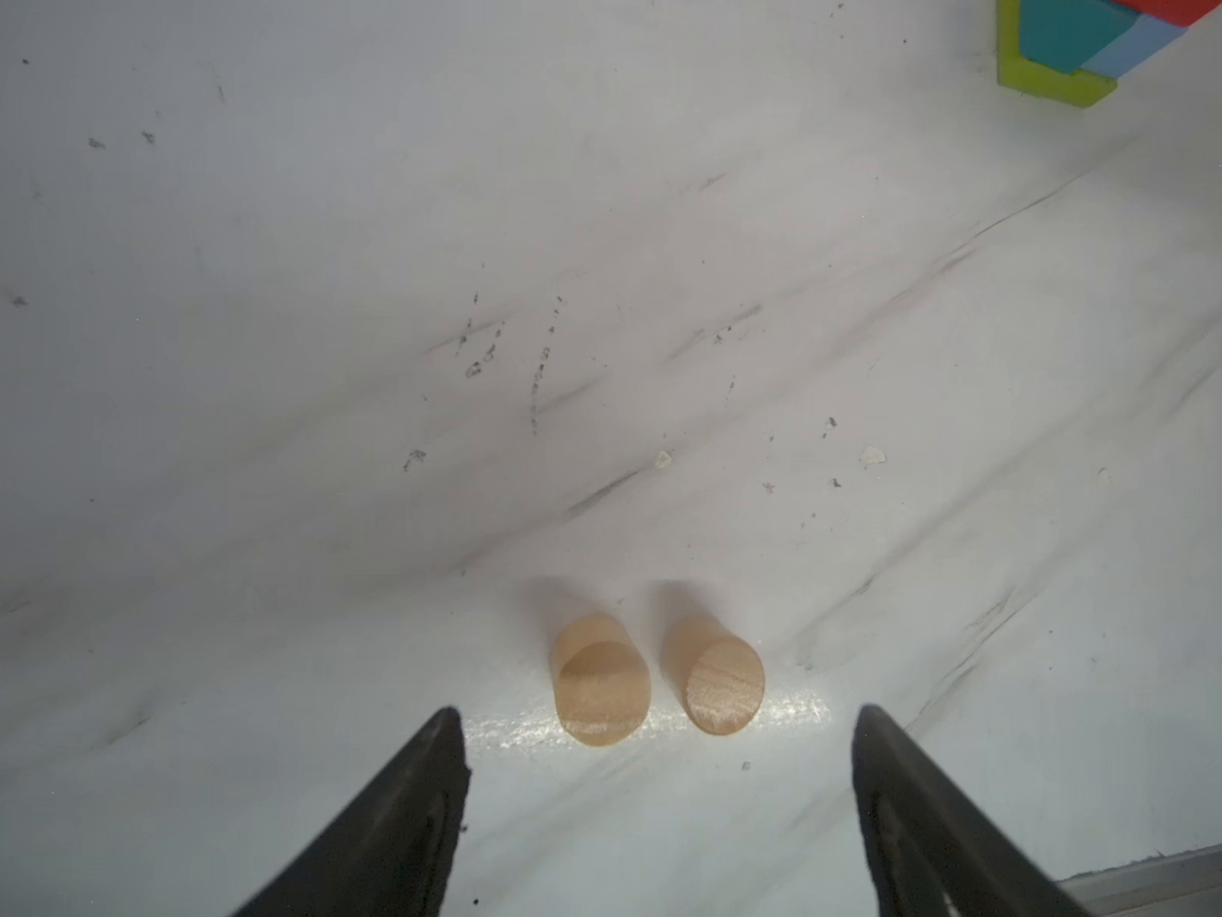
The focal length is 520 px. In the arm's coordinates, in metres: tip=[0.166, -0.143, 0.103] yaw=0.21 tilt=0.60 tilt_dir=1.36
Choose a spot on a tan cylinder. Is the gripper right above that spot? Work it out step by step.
Tan cylinder: at (599, 670)
Spot straight below the gripper: (596, 640)
Error right in the image ≈ 0.001 m
Error up in the image ≈ -0.008 m
Image right, in the arm's axes = (cos(yaw), sin(yaw)) = (cos(0.21), sin(0.21)) = (0.978, 0.208)
Image up, in the arm's axes = (-sin(yaw), cos(yaw)) = (-0.208, 0.978)
Move = error right * image right + error up * image up = 0.001 * (0.978, 0.208) + (-0.008) * (-0.208, 0.978) = (0.003, -0.008) m
Target = tip + move = (0.166, -0.143) + (0.003, -0.008) = (0.169, -0.151) m
Distance to move = sqrt(0.003^2 + (-0.008)^2) = 0.009 m
Lined up (within 0.02 m)? 0.009 < 0.02, so yes
